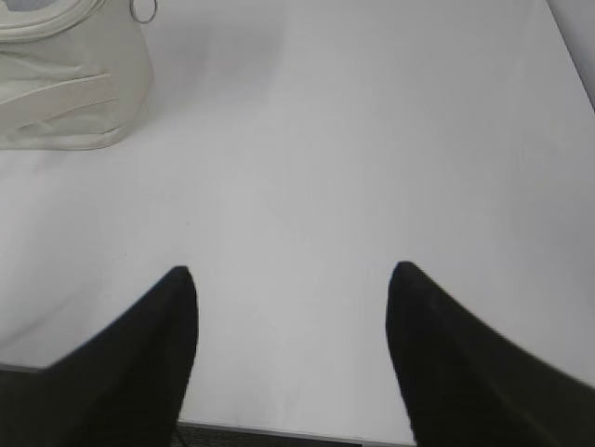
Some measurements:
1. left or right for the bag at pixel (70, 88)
Hmm, left.
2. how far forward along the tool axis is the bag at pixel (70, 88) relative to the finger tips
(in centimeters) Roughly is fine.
32 centimeters forward.
